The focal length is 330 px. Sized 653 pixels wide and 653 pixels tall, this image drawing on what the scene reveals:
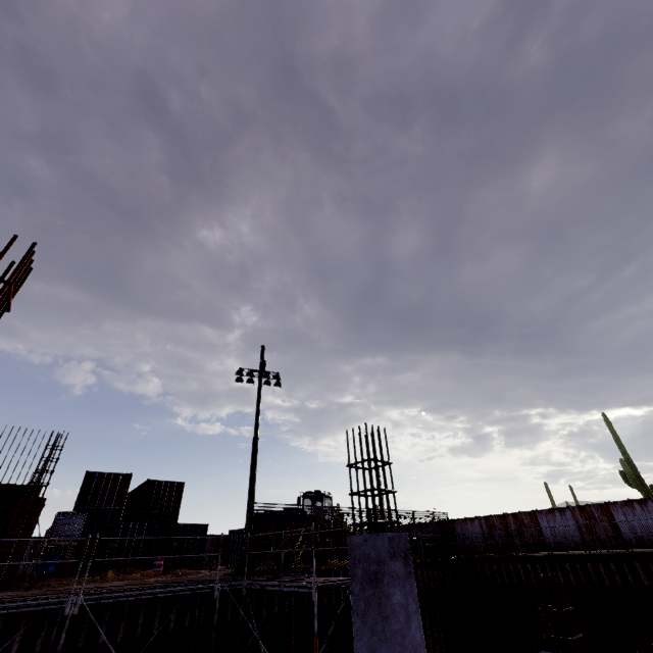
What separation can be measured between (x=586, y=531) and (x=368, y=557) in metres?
22.5

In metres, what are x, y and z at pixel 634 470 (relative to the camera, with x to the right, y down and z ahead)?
(24.79, 11.64, 26.31)

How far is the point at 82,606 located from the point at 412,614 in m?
11.2

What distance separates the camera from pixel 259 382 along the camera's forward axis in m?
19.0

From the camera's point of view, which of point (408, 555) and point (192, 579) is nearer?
point (408, 555)

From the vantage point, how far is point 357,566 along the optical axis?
170 inches

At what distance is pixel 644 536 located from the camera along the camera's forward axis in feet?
56.3

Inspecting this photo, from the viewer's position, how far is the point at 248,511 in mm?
14562

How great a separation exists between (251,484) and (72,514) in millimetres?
8928

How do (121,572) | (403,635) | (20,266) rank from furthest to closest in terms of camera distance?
(121,572), (403,635), (20,266)

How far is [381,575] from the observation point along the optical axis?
13.2 ft

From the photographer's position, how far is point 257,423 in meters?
17.6

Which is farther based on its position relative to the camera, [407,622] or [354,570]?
[354,570]

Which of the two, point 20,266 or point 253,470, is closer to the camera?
point 20,266

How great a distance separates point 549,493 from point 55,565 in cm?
5105

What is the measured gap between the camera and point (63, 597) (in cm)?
848

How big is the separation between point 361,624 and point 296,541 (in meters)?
13.2

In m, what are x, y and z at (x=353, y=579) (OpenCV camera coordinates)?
(0.36, 3.33, 4.30)

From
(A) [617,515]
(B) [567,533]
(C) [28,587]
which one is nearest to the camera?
(C) [28,587]

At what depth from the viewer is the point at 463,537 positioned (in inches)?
938

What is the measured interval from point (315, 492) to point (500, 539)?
12807mm

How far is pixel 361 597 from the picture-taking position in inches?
162

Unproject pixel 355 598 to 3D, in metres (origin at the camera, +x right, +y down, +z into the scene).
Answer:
(0.37, 3.48, 4.18)
